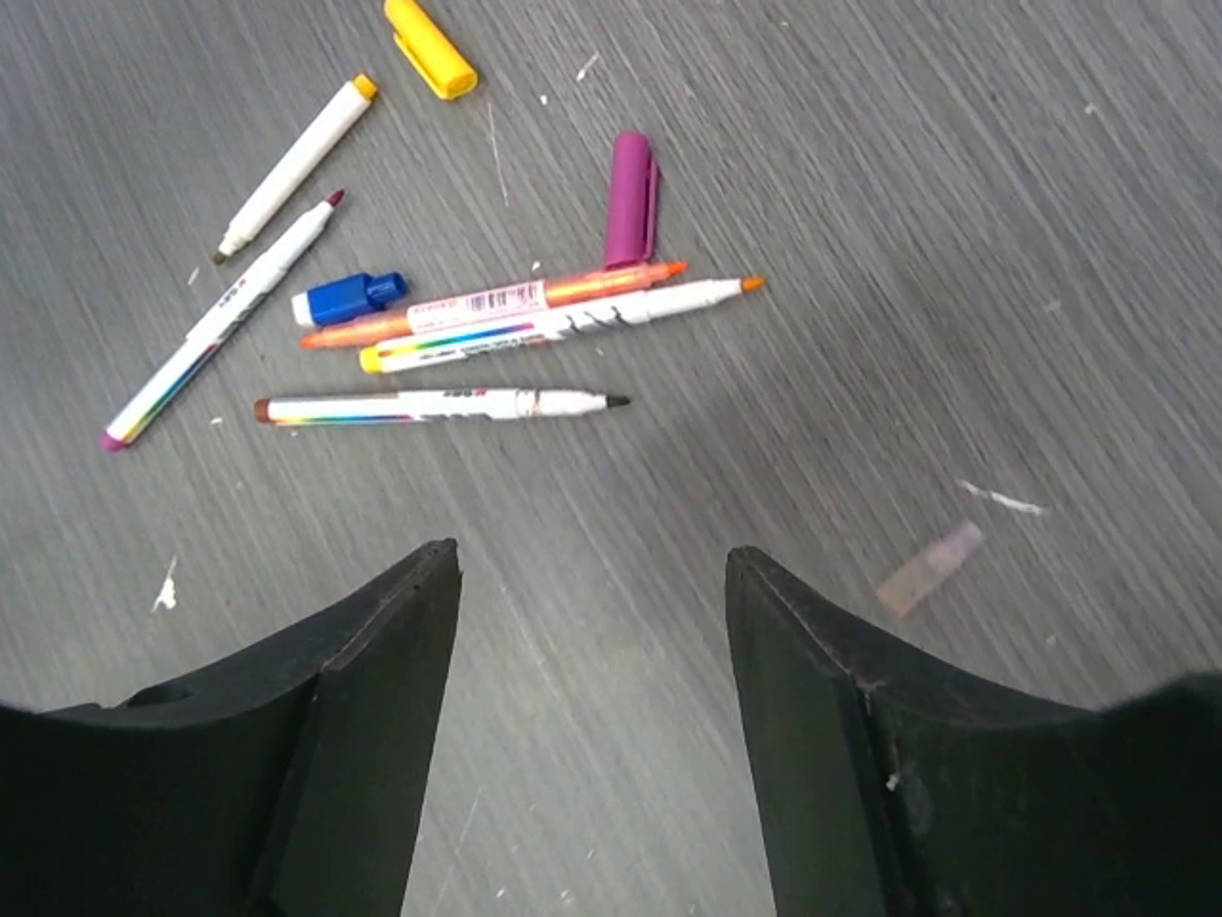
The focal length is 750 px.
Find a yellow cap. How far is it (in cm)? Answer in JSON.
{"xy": [451, 77], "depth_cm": 24.6}
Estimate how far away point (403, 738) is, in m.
0.109
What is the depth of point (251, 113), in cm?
27.8
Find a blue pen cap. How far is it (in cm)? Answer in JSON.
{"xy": [340, 300], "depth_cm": 25.5}
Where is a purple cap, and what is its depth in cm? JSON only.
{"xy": [634, 167], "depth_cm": 23.2}
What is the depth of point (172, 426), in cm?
28.6
